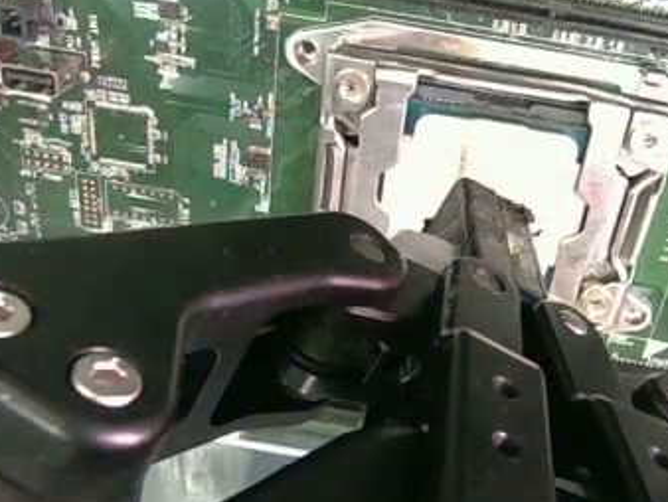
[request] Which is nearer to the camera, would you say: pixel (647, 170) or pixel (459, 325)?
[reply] pixel (459, 325)
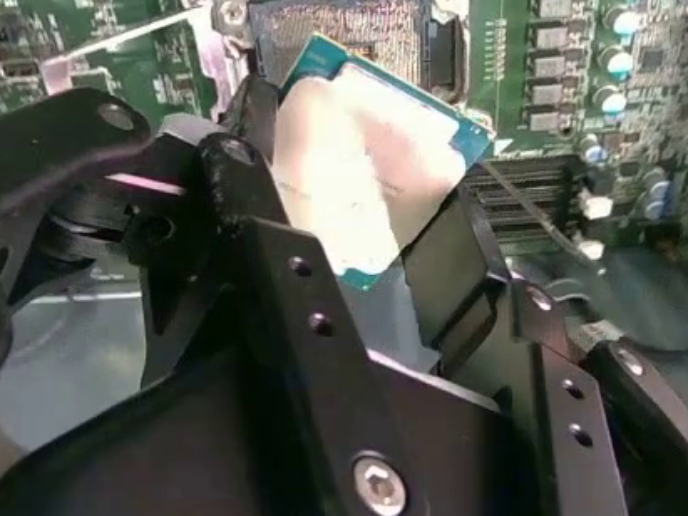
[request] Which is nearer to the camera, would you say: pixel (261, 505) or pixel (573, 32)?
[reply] pixel (261, 505)
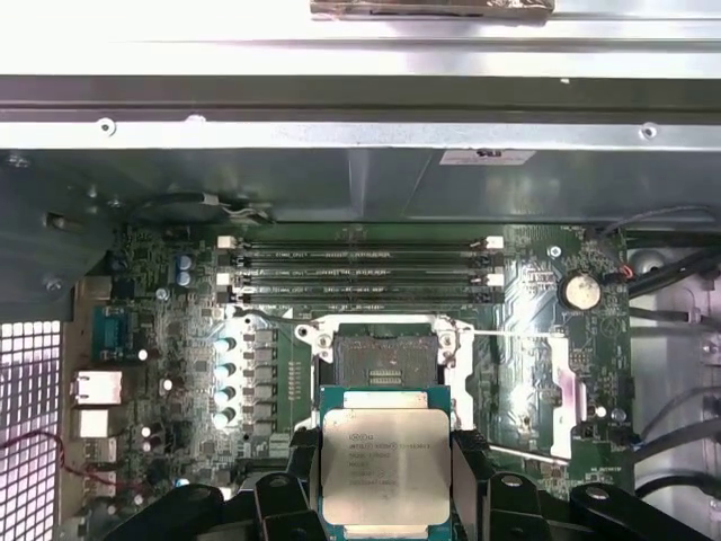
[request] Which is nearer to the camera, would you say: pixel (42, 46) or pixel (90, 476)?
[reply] pixel (90, 476)
